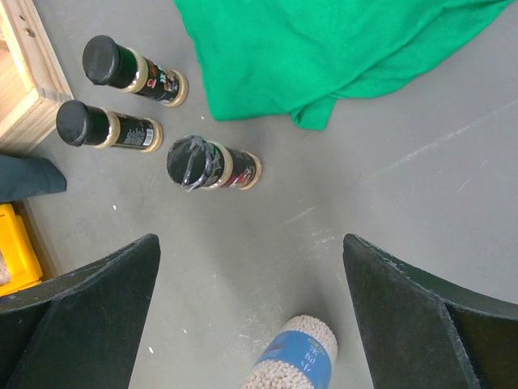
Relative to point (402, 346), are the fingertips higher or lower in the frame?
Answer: Higher
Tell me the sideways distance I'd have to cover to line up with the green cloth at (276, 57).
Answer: Right 21 mm
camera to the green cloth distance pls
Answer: 295 mm
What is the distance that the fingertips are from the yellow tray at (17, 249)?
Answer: 437 mm
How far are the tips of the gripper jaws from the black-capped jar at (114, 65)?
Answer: 208 mm
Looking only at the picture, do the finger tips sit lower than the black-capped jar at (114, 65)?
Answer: Yes
